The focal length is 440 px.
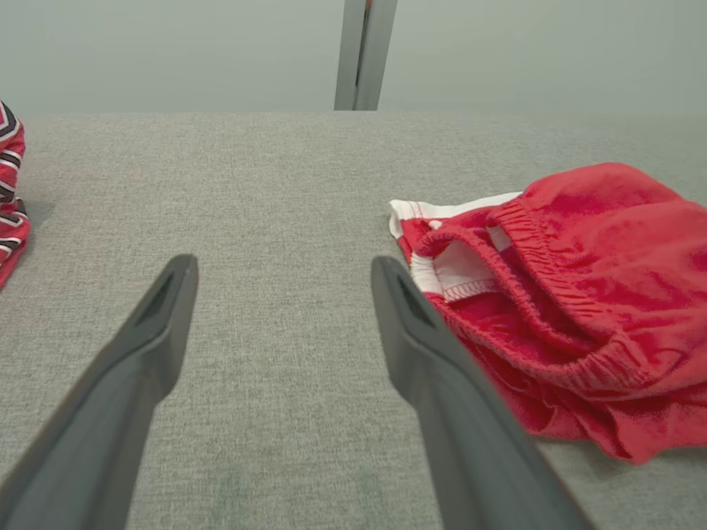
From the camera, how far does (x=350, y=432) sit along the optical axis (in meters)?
0.171

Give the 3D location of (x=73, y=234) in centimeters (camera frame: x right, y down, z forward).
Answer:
(-15.8, -1.7, 22.1)

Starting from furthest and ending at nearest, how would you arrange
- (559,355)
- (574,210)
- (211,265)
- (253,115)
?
(253,115)
(574,210)
(211,265)
(559,355)

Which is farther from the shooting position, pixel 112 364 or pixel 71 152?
pixel 71 152

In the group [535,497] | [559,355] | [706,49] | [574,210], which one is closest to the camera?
[535,497]

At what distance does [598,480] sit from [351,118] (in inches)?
12.69

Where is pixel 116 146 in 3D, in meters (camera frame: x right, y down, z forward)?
(-0.182, -0.092, 0.304)

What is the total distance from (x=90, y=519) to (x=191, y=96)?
0.687 m

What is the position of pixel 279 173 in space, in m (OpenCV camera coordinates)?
(-0.051, -0.063, 0.293)

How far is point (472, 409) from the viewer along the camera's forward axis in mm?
71

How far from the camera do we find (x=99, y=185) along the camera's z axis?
10.15 inches

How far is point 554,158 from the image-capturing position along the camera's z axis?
36.2 centimetres

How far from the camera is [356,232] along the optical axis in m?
0.256

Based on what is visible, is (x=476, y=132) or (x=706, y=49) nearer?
(x=476, y=132)

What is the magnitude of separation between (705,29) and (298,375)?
38.03 inches

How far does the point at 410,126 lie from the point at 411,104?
1.252 feet

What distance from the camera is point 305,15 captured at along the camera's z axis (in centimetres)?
60.5

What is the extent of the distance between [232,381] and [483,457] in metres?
0.130

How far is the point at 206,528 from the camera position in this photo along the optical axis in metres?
0.139

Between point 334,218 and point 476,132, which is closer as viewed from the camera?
point 334,218

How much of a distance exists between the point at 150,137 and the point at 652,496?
35.8 cm

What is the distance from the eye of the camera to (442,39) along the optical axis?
0.682m

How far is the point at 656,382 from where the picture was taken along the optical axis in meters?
0.164
